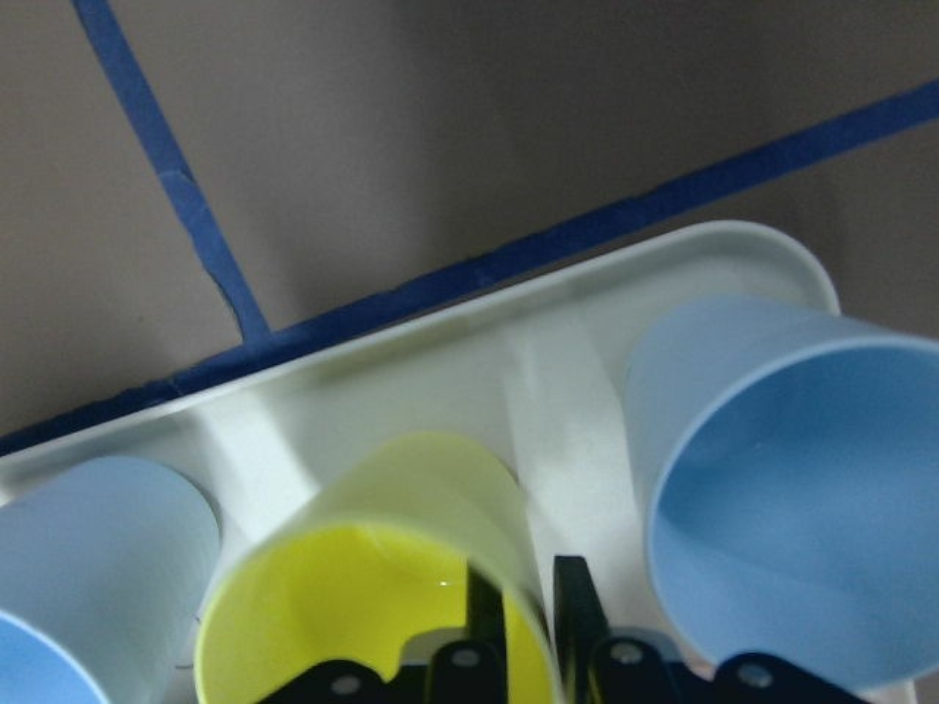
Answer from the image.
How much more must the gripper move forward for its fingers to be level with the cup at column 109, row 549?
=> Around 0.4 in.
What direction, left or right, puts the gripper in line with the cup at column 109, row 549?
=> Left.
